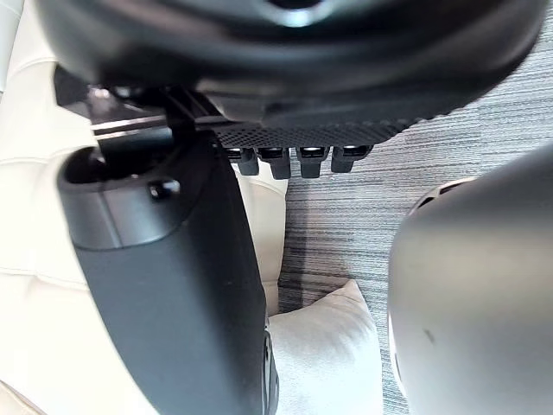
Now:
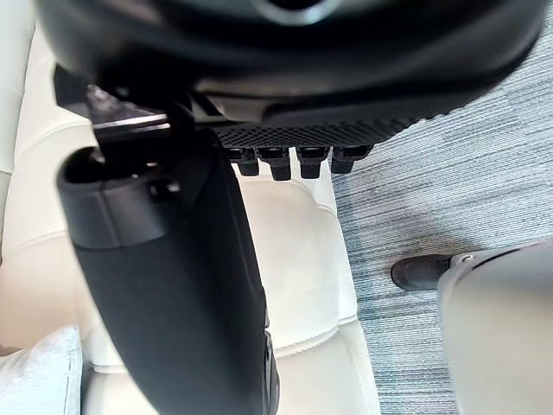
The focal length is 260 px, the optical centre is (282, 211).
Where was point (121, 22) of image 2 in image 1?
on the gripper
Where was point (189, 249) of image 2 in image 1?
on the gripper
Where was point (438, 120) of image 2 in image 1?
hidden
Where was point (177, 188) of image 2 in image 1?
on the gripper
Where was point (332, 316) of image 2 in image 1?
hidden
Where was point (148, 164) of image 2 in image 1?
on the gripper
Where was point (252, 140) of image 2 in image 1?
on the gripper
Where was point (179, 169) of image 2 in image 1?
on the gripper
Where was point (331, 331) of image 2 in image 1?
hidden
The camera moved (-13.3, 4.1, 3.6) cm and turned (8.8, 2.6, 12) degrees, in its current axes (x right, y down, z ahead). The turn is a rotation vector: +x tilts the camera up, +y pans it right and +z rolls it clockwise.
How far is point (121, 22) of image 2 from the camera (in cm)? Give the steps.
In image 1: it moves with the camera, so can't triangulate
Estimated depth ≈ 3.8 cm
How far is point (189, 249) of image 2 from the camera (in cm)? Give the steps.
In image 1: it moves with the camera, so can't triangulate
Estimated depth ≈ 4.4 cm
